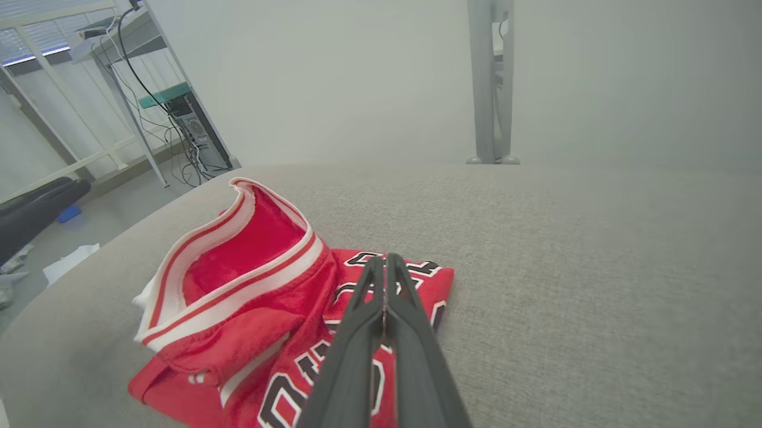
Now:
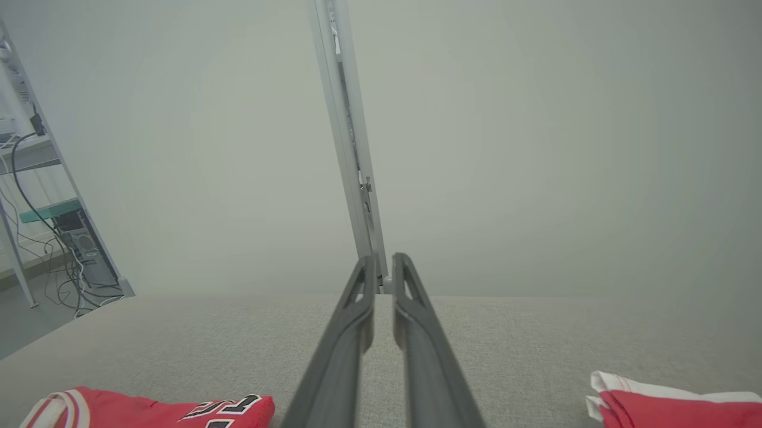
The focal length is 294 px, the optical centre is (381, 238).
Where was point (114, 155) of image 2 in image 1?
[206, 19]
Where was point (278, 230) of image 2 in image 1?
[381, 96]
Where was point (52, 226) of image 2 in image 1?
[167, 111]
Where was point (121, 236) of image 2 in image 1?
[226, 114]
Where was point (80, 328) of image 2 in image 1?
[208, 191]
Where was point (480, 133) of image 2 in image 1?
out of view
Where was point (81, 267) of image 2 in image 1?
[197, 151]
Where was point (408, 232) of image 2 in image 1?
[550, 91]
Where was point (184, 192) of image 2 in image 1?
[279, 57]
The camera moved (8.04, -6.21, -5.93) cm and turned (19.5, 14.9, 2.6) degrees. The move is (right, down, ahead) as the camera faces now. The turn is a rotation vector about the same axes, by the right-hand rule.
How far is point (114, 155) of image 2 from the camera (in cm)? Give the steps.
In image 1: (206, 19)
Lens distortion: too large to triangulate
Estimated depth ≈ 87.2 cm
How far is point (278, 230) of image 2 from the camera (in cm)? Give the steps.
In image 1: (381, 96)
Lens distortion: small
Corrected for the turn = (381, 96) rotated by (-19.5, -14.9, -2.6) degrees = (302, 205)
Shift in y = 205 - 230 = -25 px
Pixels from centre = 205 - 238 = -33 px
Depth = (focal length * move down - pixels from centre * move ahead) / shift = (294 * (-6.21) - (-33) * (-5.93)) / (-25) = (-1825.74 - 195.69) / (-25) = -2021.43 / (-25) = 80.9 cm
